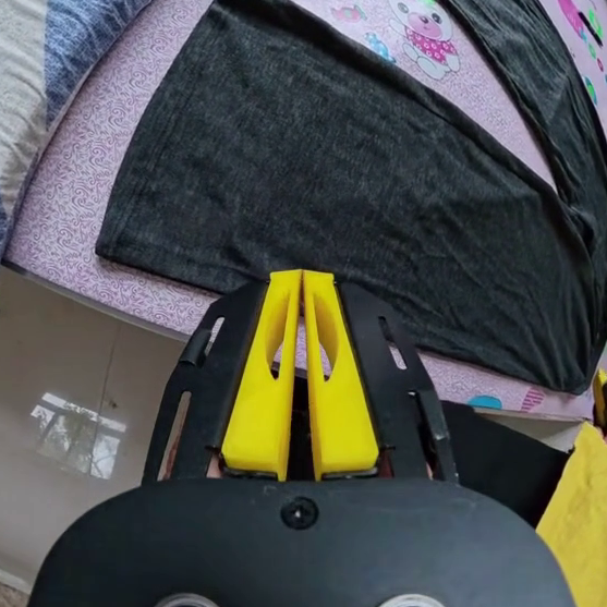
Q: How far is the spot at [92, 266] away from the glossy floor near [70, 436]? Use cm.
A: about 102.0cm
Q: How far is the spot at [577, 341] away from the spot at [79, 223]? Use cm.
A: about 82.0cm
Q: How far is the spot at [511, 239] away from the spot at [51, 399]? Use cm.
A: about 125.2cm
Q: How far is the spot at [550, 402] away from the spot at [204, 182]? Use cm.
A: about 77.2cm
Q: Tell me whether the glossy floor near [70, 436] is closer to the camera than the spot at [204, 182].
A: nope
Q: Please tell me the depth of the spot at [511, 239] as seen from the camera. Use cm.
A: about 34.1cm
